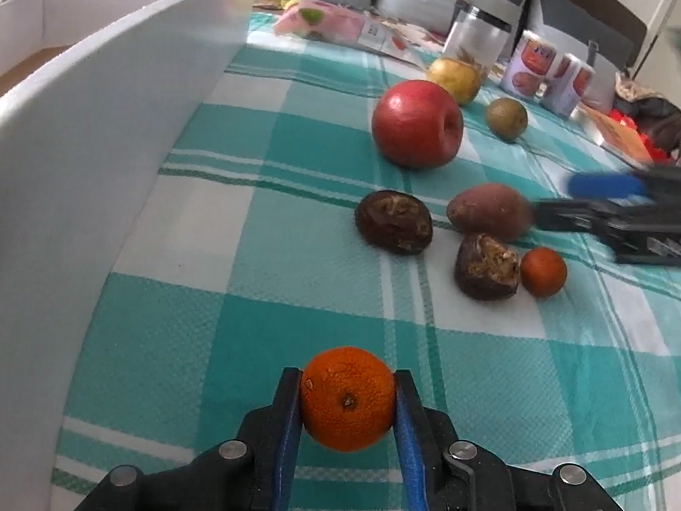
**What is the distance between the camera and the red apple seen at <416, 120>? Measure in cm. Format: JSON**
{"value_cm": 22.2}

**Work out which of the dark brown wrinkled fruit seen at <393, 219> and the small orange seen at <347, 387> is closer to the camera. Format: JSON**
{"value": "small orange"}

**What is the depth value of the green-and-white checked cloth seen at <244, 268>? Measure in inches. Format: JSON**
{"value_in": 6.8}

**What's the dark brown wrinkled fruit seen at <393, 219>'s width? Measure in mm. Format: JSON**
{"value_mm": 44}

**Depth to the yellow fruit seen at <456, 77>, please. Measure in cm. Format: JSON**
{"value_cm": 35.4}

